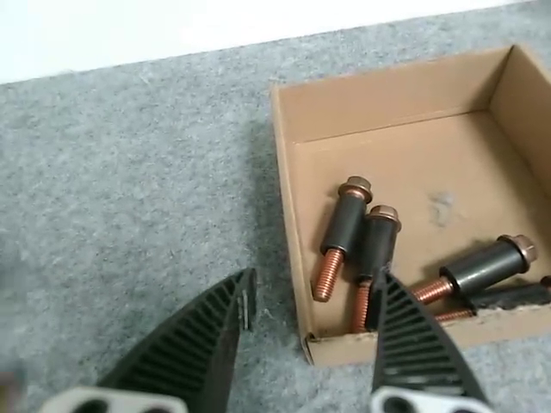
camera-to-cardboard box at pixel x=387, y=85 distance: 242mm
camera-to-spot at x=256, y=51 distance: 354mm
more remote of the spot at x=122, y=398 and the spot at x=107, y=248: the spot at x=107, y=248
